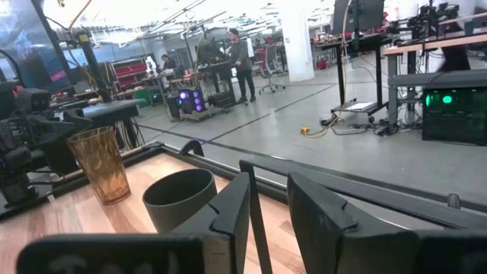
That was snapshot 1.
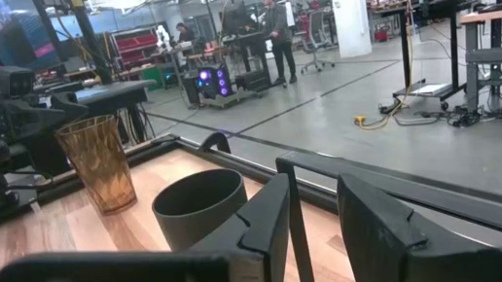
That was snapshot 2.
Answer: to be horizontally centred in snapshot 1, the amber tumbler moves right.
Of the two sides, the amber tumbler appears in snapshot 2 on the left.
